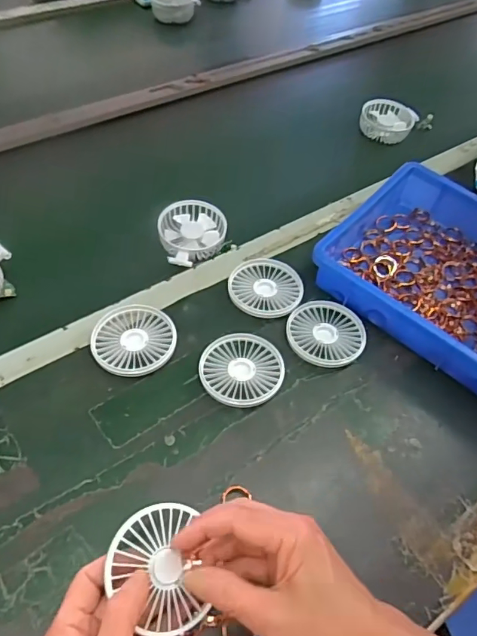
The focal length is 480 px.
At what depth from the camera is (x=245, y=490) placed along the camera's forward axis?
438 millimetres

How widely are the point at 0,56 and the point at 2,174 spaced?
305 millimetres

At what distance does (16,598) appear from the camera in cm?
38.1

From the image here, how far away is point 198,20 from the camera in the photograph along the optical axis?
1.043m

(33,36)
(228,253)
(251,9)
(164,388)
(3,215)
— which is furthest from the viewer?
(251,9)

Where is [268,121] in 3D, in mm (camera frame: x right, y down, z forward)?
(52, -348, 841)

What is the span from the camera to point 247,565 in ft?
1.140

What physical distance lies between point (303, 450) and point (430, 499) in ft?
0.419

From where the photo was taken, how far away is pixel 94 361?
1.617 feet

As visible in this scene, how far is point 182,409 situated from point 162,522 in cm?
13.3

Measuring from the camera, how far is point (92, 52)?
96.7cm

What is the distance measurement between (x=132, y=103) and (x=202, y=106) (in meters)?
0.120

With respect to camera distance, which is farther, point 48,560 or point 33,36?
point 33,36

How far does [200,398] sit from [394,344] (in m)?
0.238

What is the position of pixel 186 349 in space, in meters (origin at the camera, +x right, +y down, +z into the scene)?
(-0.056, 0.034, 0.517)

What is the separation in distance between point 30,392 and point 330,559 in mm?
330

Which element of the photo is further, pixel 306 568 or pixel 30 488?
pixel 30 488

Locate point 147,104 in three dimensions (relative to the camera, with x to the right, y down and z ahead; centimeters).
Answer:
(-15.5, -36.5, 81.3)

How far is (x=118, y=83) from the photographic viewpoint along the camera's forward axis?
969mm

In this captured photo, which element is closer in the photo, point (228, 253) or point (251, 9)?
point (228, 253)

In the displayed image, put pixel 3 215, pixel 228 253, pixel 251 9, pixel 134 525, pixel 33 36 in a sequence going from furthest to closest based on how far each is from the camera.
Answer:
pixel 251 9
pixel 33 36
pixel 3 215
pixel 228 253
pixel 134 525

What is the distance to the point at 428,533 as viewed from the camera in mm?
440

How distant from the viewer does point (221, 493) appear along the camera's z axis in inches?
17.40
